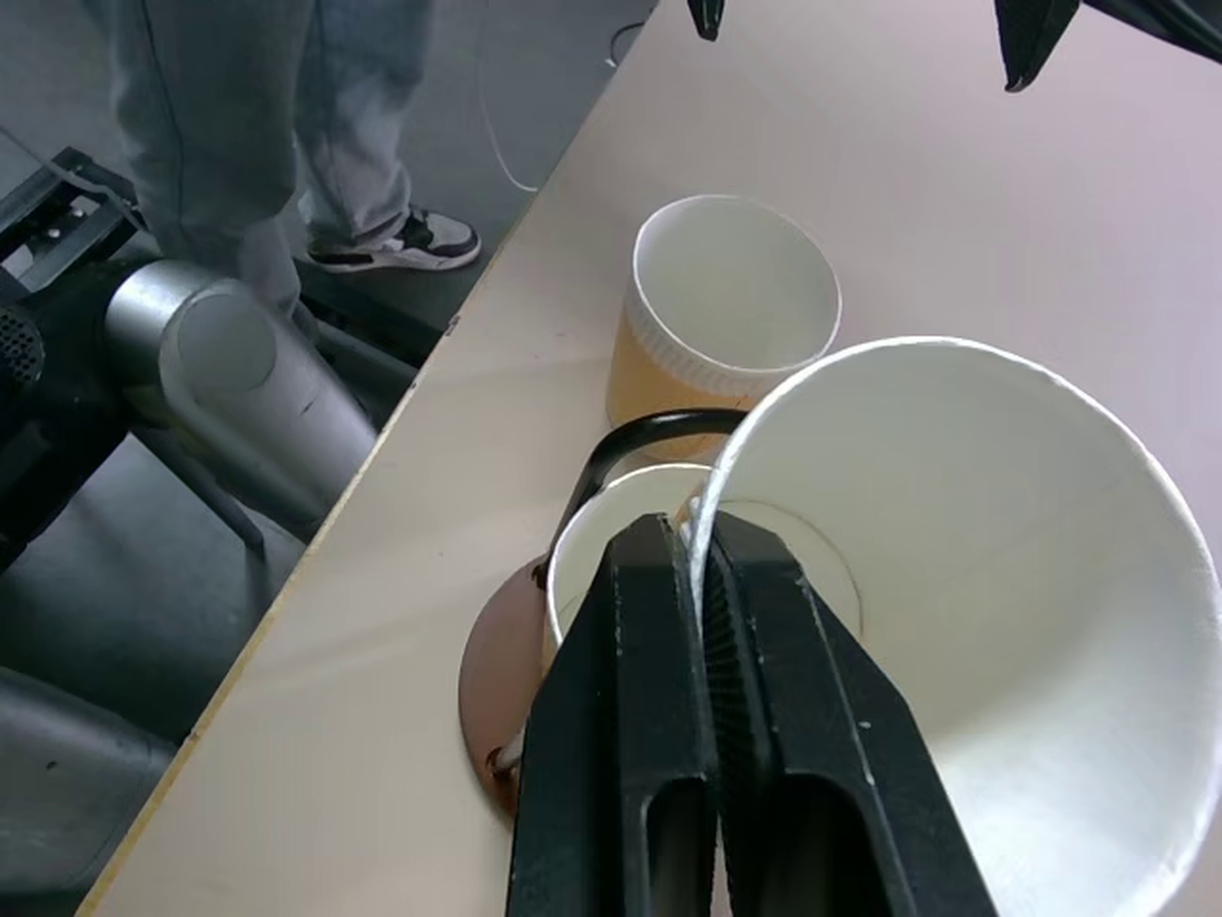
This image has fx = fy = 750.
How wide must the gripper open to fit around the cup at (732, 304) in cm? Digits only.
7.3
depth of the cup at (732, 304)
(Unit: cm) Digits only.
27.7
